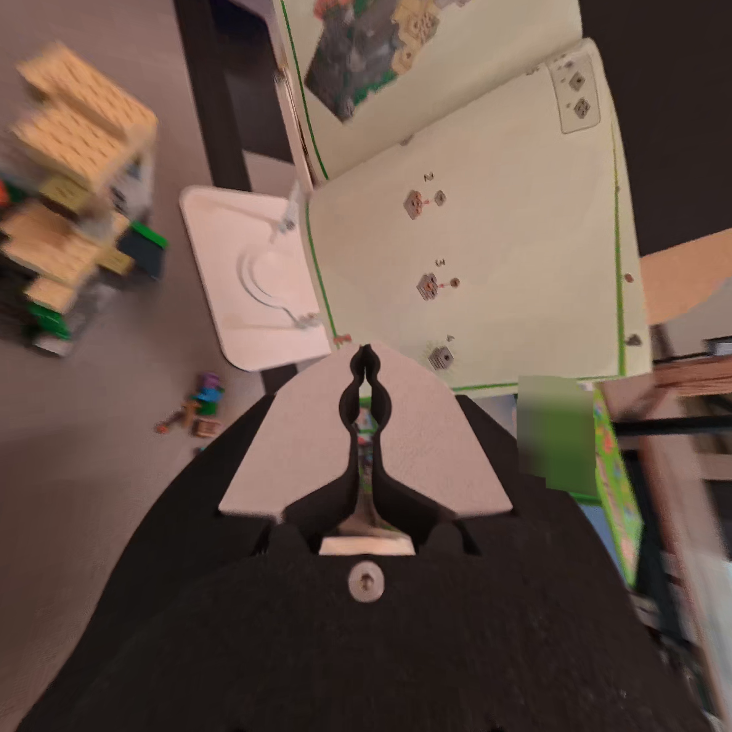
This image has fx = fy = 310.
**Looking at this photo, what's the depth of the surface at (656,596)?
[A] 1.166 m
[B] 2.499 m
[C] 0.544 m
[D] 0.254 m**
[A]

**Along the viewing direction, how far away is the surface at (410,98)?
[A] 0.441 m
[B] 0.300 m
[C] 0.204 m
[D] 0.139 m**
[C]

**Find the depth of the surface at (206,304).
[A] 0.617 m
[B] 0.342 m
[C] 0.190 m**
[B]

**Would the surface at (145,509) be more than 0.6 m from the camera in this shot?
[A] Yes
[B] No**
[B]

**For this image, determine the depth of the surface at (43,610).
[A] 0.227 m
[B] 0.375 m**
[A]

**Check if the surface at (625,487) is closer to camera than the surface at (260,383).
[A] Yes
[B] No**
[A]

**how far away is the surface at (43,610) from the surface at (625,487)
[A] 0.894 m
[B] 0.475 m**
[B]

